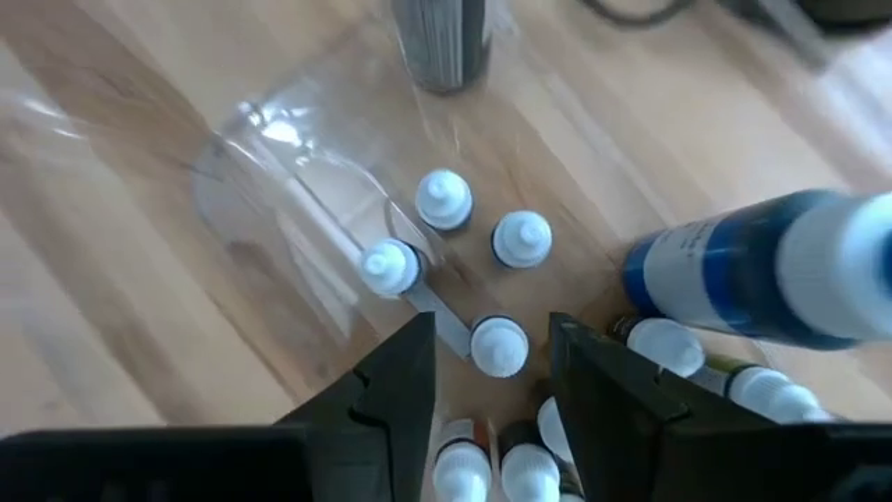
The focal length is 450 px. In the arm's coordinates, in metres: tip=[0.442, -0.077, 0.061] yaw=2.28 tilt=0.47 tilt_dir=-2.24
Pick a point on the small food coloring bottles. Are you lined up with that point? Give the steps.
Small food coloring bottles: pixel (498, 346)
Spot straight below the gripper: (496, 321)
Error right in the image ≈ 0.001 m
Error up in the image ≈ -0.007 m
Image right, in the arm's axes = (cos(yaw), sin(yaw)) = (cos(2.28), sin(2.28)) = (-0.651, 0.759)
Image up, in the arm's axes = (-sin(yaw), cos(yaw)) = (-0.759, -0.651)
Move = error right · image right + error up · image up = 0.001 · (-0.651, 0.759) + (-0.007) · (-0.759, -0.651) = (0.005, 0.005) m
New position = tip + move = (0.442, -0.077) + (0.005, 0.005) = (0.447, -0.072) m
Length of the move = √(0.005² + 0.005²) = 0.007 m
Lined up (within 0.02 m)? 0.007 < 0.02, so yes
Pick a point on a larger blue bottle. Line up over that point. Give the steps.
Larger blue bottle: pixel (781, 272)
Spot straight below the gripper: (496, 321)
Error right in the image ≈ 0.058 m
Error up in the image ≈ 0.012 m
Image right, in the arm's axes = (cos(yaw), sin(yaw)) = (cos(2.28), sin(2.28)) = (-0.651, 0.759)
Image up, in the arm's axes = (-sin(yaw), cos(yaw)) = (-0.759, -0.651)
Move = error right · image right + error up · image up = 0.058 · (-0.651, 0.759) + 0.012 · (-0.759, -0.651) = (-0.047, 0.036) m
New position = tip + move = (0.442, -0.077) + (-0.047, 0.036) = (0.395, -0.041) m
Length of the move = √((-0.047)² + 0.036²) = 0.059 m
Lined up before moving (within 0.02 m)? 0.059 ≥ 0.02, so no
